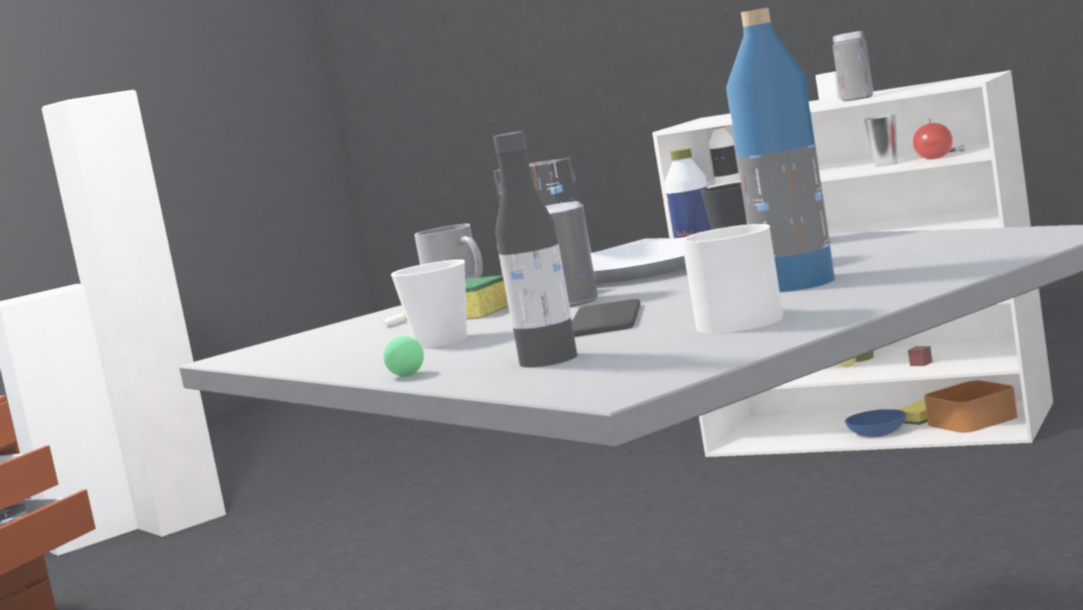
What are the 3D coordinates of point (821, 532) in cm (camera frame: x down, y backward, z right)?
(43.0, -287.5, 52.9)

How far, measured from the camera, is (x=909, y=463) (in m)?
3.212

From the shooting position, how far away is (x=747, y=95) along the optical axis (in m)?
1.661

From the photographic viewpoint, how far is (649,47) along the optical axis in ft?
17.078

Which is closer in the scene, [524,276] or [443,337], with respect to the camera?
[524,276]

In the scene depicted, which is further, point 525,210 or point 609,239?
point 609,239

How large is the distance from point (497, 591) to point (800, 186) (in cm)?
142.0

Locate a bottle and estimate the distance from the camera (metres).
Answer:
[779,155], 1.662 metres

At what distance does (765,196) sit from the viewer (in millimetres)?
1676

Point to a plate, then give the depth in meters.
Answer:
(637, 258), 2.130 meters

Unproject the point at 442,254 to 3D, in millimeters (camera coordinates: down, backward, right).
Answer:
(-70, -2090, -137)

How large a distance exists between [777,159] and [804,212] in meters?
0.066

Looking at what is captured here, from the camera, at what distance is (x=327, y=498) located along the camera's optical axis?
378.1 cm

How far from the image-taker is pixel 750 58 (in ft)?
5.464

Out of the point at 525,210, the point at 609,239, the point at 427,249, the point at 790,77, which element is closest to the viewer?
the point at 525,210

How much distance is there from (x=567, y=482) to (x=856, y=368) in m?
0.715

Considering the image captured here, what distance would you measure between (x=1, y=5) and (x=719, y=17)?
2.263 metres

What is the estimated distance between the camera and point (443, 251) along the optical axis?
2089 mm

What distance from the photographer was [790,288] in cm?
168.6
